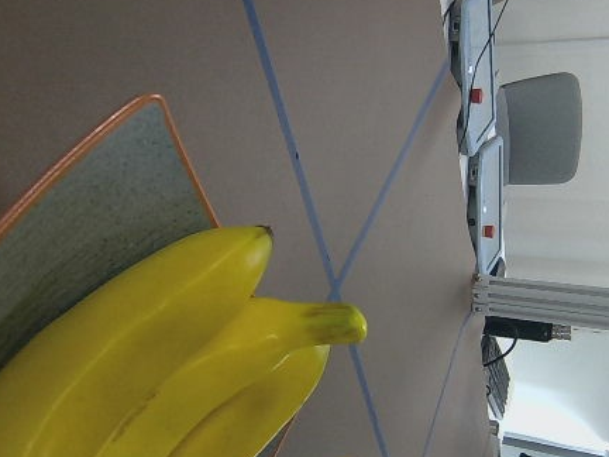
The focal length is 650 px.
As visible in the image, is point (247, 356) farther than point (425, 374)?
No

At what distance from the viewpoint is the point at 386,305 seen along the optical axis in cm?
68.0

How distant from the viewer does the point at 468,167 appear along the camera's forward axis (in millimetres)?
1418

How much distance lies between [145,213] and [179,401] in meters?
0.08

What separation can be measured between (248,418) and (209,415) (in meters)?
0.02

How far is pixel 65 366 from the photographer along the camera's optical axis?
20.9 centimetres

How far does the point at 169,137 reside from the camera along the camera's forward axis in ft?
0.81

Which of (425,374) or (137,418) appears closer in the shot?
(137,418)

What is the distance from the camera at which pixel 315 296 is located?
524 mm

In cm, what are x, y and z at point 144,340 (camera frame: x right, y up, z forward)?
(-5.7, -4.0, 22.9)

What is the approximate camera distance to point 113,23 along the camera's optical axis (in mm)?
304

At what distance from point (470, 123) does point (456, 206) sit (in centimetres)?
43.4

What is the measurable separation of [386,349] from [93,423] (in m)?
0.51

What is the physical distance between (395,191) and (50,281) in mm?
486

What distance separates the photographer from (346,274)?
577mm

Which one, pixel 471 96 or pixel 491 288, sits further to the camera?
pixel 471 96

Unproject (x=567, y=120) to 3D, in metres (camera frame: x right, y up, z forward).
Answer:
(0.936, 0.384, 2.382)

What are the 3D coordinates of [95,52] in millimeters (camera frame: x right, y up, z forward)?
(-95, 79, 294)

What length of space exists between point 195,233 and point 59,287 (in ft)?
0.20

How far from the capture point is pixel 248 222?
42.5 cm

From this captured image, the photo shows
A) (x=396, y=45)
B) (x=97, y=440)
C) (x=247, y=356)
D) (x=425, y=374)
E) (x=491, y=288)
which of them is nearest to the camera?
(x=97, y=440)

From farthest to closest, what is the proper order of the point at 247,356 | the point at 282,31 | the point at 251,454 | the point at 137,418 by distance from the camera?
the point at 282,31, the point at 251,454, the point at 247,356, the point at 137,418

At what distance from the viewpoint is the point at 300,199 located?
48.9 centimetres
